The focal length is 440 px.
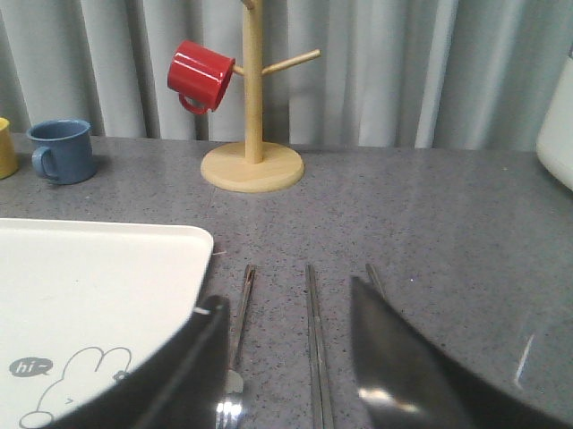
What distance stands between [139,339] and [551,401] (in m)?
0.317

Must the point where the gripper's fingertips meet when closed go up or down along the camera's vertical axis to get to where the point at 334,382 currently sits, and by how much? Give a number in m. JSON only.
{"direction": "down", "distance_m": 0.102}

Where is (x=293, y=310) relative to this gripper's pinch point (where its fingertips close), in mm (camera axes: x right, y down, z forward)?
(5, 64, 279)

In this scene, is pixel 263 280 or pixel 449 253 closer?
pixel 263 280

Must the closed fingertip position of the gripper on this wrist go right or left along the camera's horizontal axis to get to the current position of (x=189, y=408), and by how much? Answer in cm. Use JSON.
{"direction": "left", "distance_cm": 1.9}

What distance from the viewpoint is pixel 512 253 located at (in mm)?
478

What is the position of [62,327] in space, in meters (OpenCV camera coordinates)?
(-0.185, 0.103, 0.371)

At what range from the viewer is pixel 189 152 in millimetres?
678

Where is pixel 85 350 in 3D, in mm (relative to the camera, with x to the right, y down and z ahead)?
(-156, 116, 350)

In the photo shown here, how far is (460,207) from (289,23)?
13.69 inches

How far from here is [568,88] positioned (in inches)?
22.07

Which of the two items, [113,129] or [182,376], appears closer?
[182,376]

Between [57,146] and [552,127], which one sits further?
[552,127]

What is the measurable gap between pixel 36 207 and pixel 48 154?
0.072 m

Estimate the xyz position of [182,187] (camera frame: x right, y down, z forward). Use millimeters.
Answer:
(-134, -22, 584)

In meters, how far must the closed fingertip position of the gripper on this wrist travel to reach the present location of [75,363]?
0.291

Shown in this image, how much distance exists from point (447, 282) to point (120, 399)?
41.1 centimetres

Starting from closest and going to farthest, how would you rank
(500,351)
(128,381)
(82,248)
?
1. (128,381)
2. (500,351)
3. (82,248)

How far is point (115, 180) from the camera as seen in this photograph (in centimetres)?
59.5

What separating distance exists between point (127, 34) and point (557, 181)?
2.188 ft

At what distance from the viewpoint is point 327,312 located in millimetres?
395

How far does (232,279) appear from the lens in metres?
0.429

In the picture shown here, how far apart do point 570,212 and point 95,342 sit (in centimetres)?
55.4

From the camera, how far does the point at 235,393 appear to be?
0.320 meters

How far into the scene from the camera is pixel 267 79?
0.697 m

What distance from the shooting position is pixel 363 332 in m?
0.100

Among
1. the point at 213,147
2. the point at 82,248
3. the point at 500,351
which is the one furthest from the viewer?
the point at 213,147
